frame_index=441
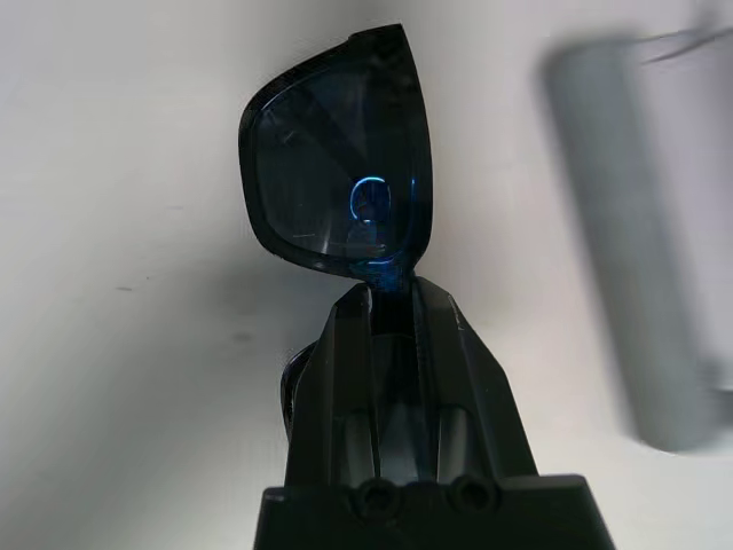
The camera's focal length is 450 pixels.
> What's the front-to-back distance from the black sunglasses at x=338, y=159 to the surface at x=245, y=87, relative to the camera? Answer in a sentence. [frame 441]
The surface at x=245, y=87 is more remote from the camera than the black sunglasses at x=338, y=159 by 3.1cm.
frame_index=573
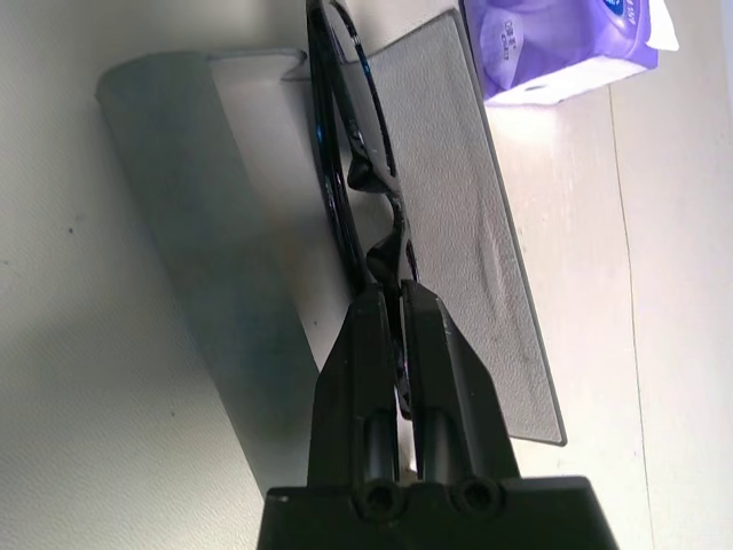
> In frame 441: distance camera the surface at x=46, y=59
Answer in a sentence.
Relative to the camera, the surface at x=46, y=59 sits at a depth of 13.6cm.
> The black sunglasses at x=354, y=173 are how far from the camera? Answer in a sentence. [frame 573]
From where the picture was taken, the black sunglasses at x=354, y=173 are about 13.7cm away.
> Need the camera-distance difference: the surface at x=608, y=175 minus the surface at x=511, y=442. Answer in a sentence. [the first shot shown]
The distance from the camera to the surface at x=608, y=175 minus the distance to the surface at x=511, y=442 comes out to 8.9cm.
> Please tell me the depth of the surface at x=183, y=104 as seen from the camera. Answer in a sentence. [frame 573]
The scene depth at the surface at x=183, y=104 is 10.5cm.
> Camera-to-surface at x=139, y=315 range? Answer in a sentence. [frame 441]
From the look of it, the surface at x=139, y=315 is 13.9cm from the camera.
